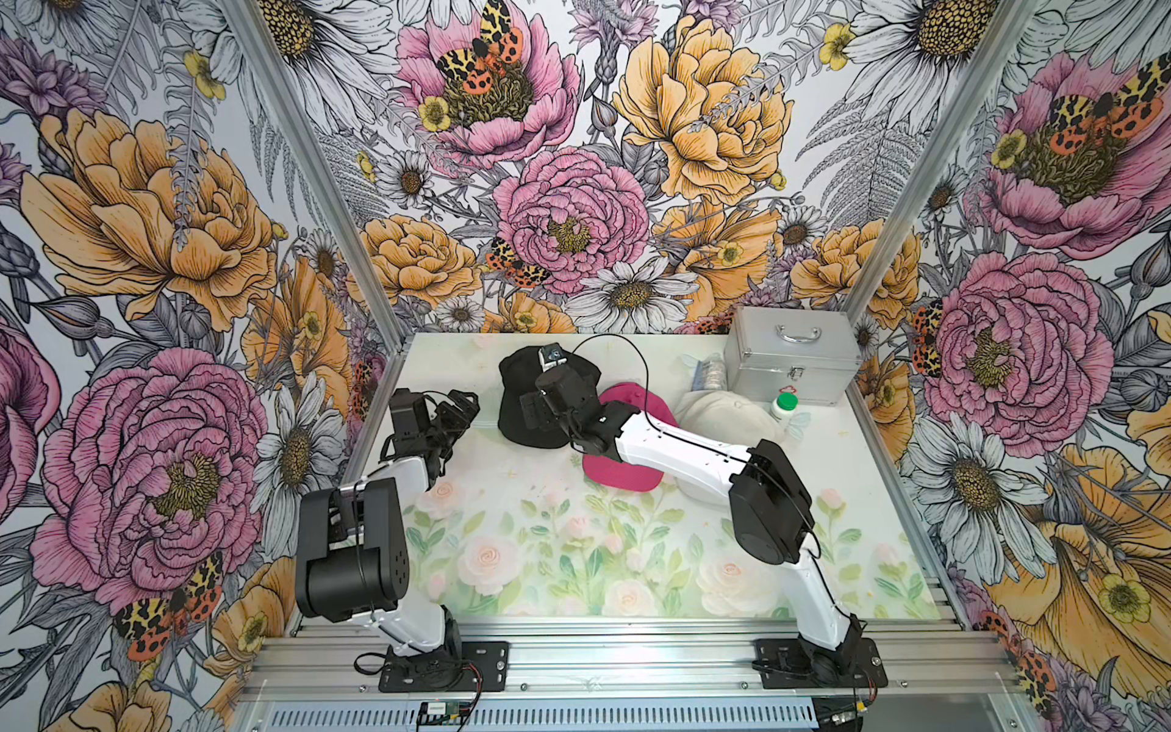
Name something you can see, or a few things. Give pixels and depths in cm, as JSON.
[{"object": "white bottle green lid", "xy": [785, 404], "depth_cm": 98.2}, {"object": "white blue tube package", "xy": [710, 374], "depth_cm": 113.5}]
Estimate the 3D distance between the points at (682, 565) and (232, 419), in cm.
79.2
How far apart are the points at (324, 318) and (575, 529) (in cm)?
67.4
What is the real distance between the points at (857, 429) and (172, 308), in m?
1.261
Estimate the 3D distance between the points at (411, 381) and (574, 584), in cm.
64.2
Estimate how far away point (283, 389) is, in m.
0.832
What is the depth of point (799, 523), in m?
0.574
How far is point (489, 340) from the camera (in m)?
1.233
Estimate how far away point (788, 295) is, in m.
1.184
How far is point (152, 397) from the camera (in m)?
0.587
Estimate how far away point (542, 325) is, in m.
1.256
